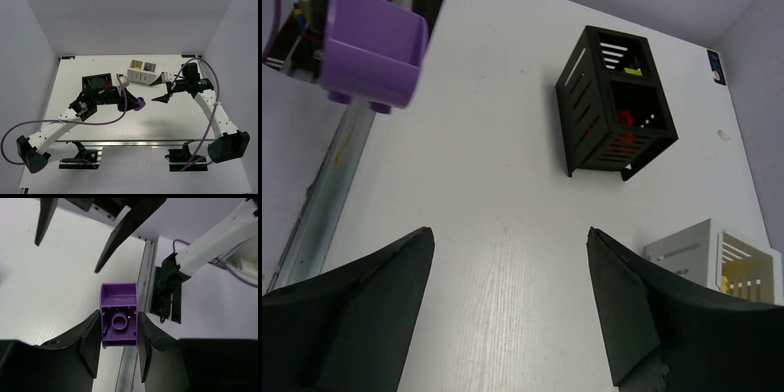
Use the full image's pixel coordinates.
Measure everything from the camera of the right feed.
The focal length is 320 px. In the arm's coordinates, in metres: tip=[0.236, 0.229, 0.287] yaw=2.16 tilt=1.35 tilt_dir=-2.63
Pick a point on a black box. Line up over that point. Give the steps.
Black box: pixel (588, 139)
Where the gripper would land: (448, 309)
Gap right in the image ≈ 0.161 m
Gap up in the image ≈ 0.223 m
Image right, in the arm's axes = (cos(yaw), sin(yaw)) = (cos(2.16), sin(2.16)) = (-0.556, 0.831)
Image up, in the arm's axes = (-sin(yaw), cos(yaw)) = (-0.831, -0.556)
Move = gap right · image right + gap up · image up = 0.161 · (-0.556, 0.831) + 0.223 · (-0.831, -0.556) = (-0.275, 0.010) m
Target = tip + move = (0.236, 0.229) + (-0.275, 0.010) = (-0.039, 0.239) m
Length of the move = √((-0.275)² + 0.010²) = 0.275 m
Lined up before the move (within 0.02 m)? 0.275 ≥ 0.02, so no
